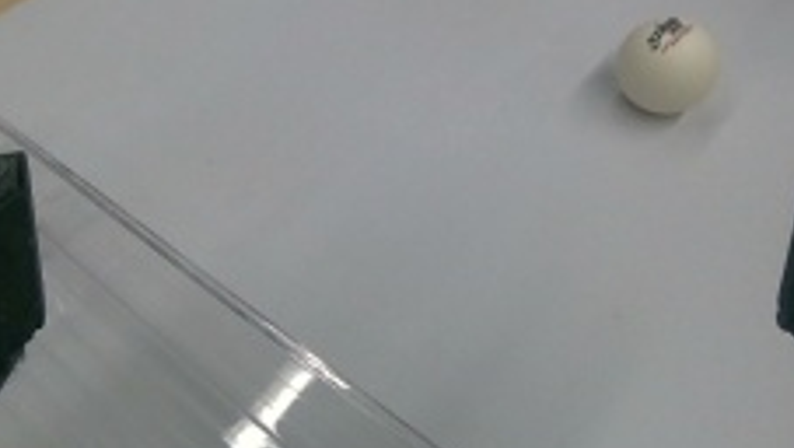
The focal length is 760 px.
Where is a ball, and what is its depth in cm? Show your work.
Location: (666, 61)
Endpoints: (629, 104), (706, 28)
Span in the image = √((706 − 629)² + (104 − 28)²) = 108 px
Real span ≈ 4.2 cm
Distance from the camera = focal length × real span / span in the image = 760 × 4.2 / 108 = 29.6 cm
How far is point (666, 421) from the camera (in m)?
0.24
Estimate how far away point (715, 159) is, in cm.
31.3
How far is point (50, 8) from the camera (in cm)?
41.6
